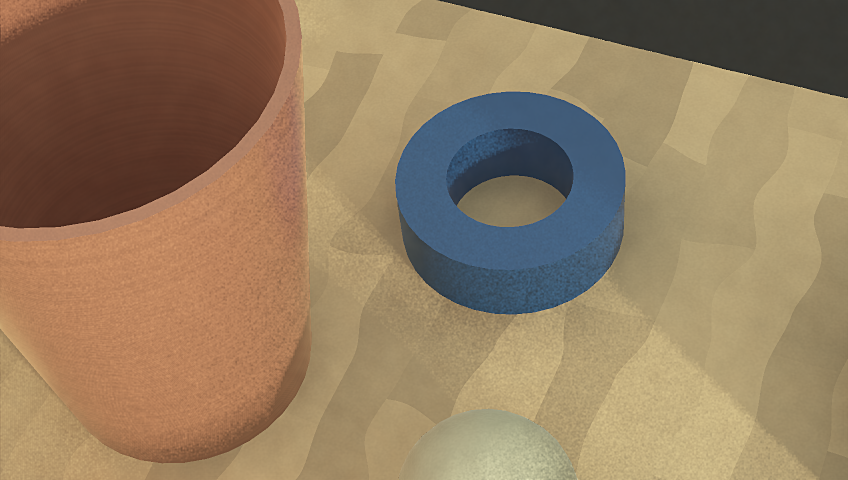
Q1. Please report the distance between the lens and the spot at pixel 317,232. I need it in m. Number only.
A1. 0.400

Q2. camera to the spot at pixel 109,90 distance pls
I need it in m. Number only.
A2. 0.353

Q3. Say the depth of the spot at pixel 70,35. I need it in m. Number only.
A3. 0.340

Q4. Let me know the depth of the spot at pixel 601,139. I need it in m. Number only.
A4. 0.386

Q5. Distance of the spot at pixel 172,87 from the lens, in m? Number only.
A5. 0.354

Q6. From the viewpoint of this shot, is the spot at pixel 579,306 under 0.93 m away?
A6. yes

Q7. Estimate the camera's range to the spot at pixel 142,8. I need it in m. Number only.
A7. 0.338

